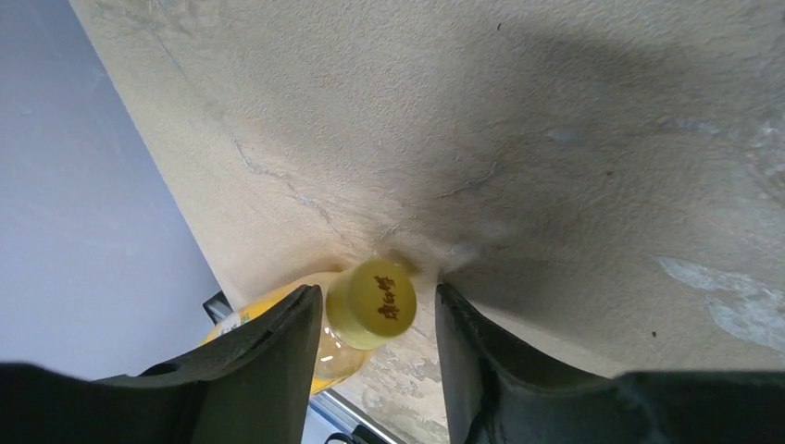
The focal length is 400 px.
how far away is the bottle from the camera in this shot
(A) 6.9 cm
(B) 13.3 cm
B

